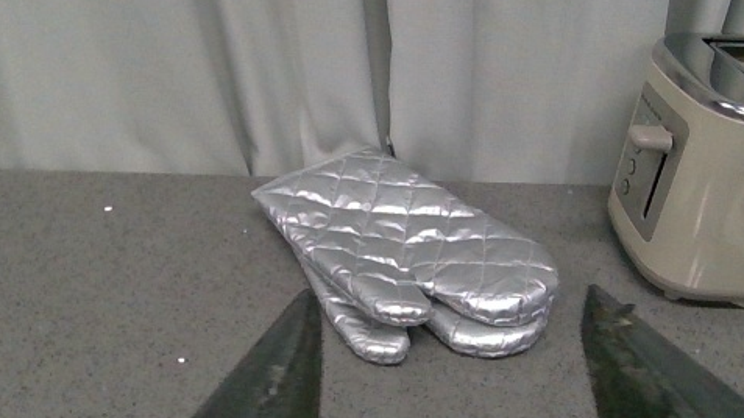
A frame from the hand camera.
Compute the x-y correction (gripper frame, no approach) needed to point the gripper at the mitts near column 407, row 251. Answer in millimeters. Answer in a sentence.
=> It's 11 mm right and 242 mm down in the gripper's frame.
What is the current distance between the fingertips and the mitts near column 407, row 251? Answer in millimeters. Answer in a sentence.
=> The gap from the gripper tips to the mitts near column 407, row 251 is around 430 mm.
